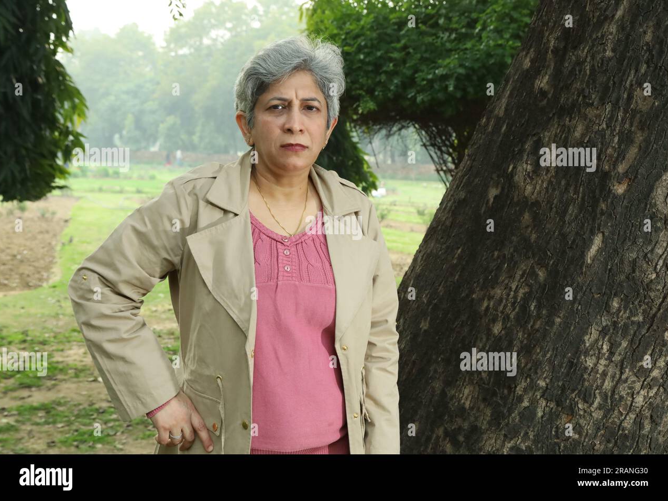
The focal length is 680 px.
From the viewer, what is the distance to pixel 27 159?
6163 mm

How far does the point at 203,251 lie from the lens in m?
1.79

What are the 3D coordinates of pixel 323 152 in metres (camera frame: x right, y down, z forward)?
(-0.12, -1.10, 7.66)

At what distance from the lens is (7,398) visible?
235 inches

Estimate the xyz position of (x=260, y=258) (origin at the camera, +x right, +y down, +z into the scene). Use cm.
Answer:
(-20, 2, 183)

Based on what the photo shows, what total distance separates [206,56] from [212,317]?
73.4ft

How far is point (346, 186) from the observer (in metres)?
2.09

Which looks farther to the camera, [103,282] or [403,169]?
[403,169]

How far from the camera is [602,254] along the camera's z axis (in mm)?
2563

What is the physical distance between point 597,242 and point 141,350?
1.71 meters

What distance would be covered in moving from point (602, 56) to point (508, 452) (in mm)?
1557

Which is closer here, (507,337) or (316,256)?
(316,256)

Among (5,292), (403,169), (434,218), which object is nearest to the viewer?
(434,218)

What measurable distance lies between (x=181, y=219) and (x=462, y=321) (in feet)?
4.73

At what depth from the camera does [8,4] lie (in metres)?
5.69

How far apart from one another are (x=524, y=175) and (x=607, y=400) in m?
0.92

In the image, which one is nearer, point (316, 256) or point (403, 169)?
point (316, 256)

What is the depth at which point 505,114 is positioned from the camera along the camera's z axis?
2.93 m

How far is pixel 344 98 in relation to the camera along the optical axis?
21.1 ft

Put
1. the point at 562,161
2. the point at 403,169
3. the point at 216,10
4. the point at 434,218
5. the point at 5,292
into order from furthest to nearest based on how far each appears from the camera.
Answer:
1. the point at 216,10
2. the point at 403,169
3. the point at 5,292
4. the point at 434,218
5. the point at 562,161

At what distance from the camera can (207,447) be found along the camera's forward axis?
185 cm

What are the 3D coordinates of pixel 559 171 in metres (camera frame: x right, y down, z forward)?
(0.88, -0.31, 2.66)

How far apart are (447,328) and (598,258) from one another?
676 millimetres
